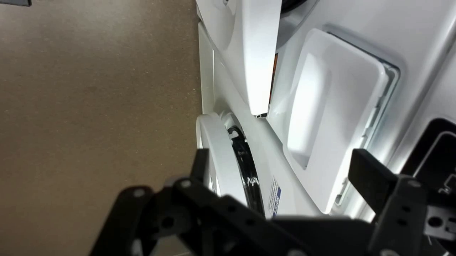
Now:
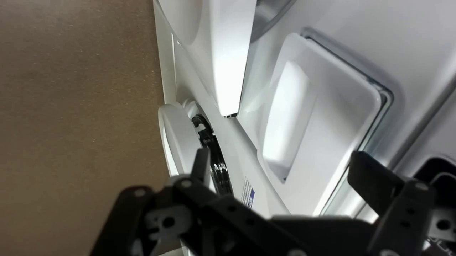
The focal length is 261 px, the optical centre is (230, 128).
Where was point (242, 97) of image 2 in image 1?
[271, 98]
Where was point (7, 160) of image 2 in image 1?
[63, 164]
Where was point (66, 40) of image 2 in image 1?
[122, 59]
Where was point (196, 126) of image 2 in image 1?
[230, 133]
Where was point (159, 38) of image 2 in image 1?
[202, 59]
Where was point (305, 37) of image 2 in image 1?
[326, 32]
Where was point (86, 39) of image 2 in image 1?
[138, 59]
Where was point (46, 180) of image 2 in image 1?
[92, 186]
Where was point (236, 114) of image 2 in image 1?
[265, 114]
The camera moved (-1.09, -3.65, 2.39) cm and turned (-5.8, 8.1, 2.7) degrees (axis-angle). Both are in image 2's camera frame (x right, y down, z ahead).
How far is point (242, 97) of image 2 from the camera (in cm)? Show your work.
Same point in image 1: (271, 98)
Lens distortion: small
With the camera's turn undone = (271, 98) rotated by (5.8, -8.1, -2.7) degrees = (232, 70)
Parallax in y = 70 - 97 = -27 px
Pixels from centre = 70 - 128 = -58 px
Depth = (focal length × move down - pixels from centre × move ahead) / parallax = (261 × (-3.65) - (-58) × 2.39) / (-27) = (-952.65 - (-138.62)) / (-27) = -814.03 / (-27) = 30.1 cm
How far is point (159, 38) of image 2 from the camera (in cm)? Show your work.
Same point in image 1: (202, 59)
Lens distortion: small
With the camera's turn undone = (202, 59) rotated by (5.8, -8.1, -2.7) degrees = (158, 30)
Parallax in y = 30 - 38 = -8 px, too small to triangulate
Depth ≈ 85.1 cm
